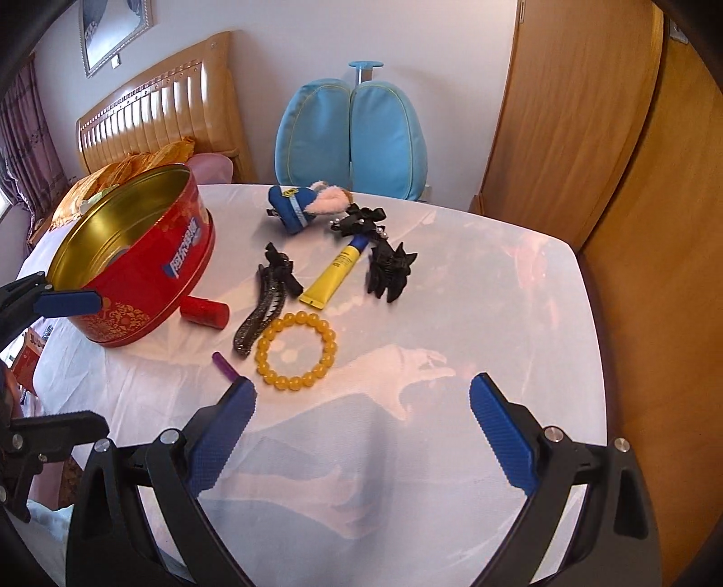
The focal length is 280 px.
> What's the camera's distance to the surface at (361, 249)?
Approximately 30.2 centimetres.
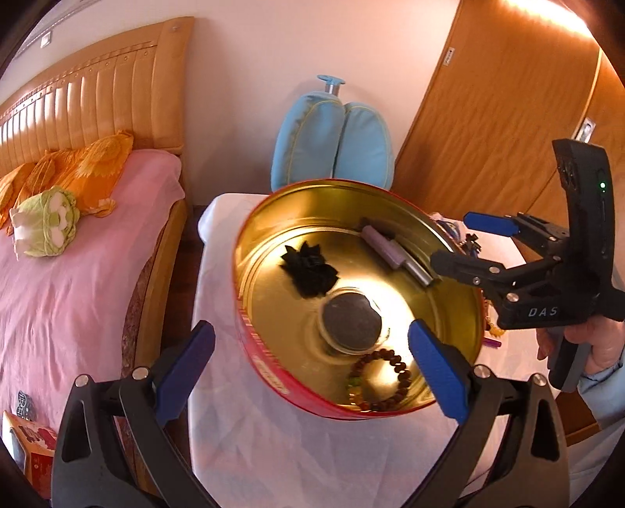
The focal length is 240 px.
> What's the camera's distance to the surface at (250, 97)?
Approximately 83.3 centimetres.
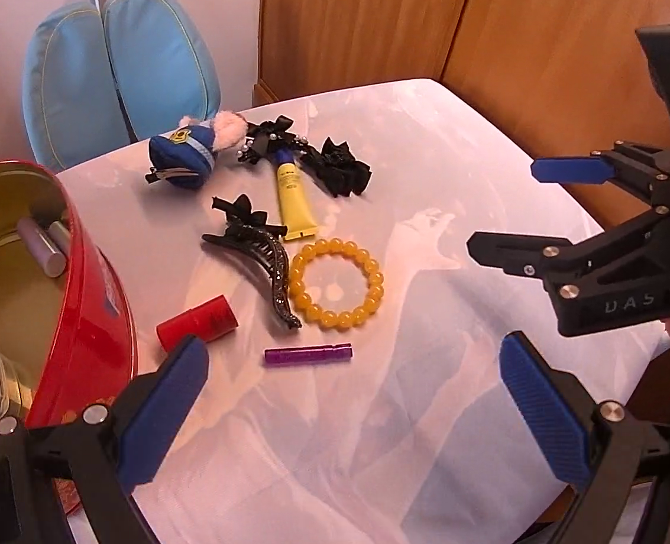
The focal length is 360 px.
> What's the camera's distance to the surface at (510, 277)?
Approximately 30.4 centimetres.
